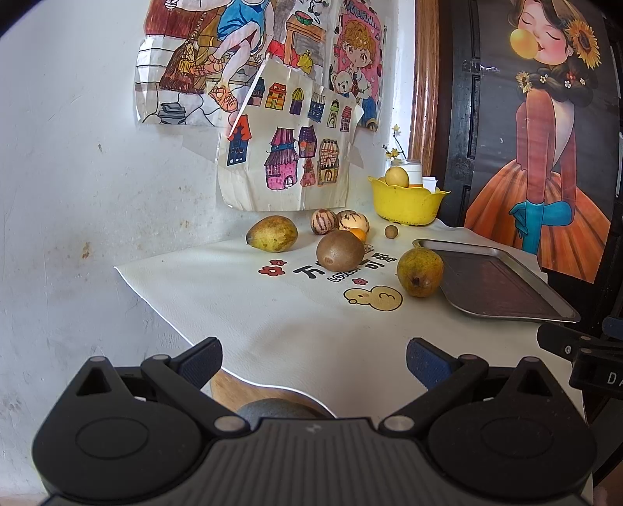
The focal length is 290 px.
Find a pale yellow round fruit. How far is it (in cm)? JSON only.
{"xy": [396, 176], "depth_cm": 61.2}
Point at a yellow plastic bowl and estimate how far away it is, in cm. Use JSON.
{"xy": [414, 204], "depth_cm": 63.5}
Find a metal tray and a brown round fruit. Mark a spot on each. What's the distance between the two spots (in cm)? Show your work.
Metal tray: pixel (485, 281), depth ~ 37.9 cm
Brown round fruit: pixel (340, 252), depth ~ 34.6 cm
Difference across the image ~ 22.9 cm
Depth difference = 37.9 - 34.6 = 3.3 cm
Distance = sqrt(difference across the image**2 + depth difference**2) = sqrt(22.9**2 + 3.3**2) = 23.1 cm
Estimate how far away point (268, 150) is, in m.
0.447
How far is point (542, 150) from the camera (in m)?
0.690
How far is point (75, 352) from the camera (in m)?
0.270
